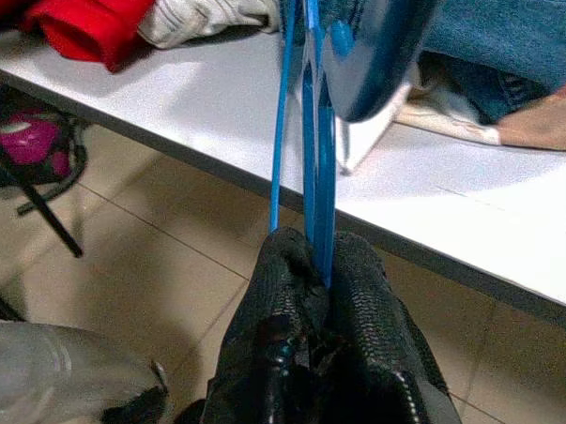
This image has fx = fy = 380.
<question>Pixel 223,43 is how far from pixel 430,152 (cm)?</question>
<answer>about 18.7 centimetres</answer>
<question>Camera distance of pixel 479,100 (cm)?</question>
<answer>about 21.5 centimetres</answer>
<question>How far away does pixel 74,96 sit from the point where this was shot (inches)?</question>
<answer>about 10.5 inches</answer>
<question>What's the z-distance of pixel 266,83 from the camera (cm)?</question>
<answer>about 26.0 centimetres</answer>
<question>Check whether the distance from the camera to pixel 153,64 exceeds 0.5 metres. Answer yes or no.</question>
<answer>no</answer>
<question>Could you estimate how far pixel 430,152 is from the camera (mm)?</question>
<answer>about 209 millimetres</answer>
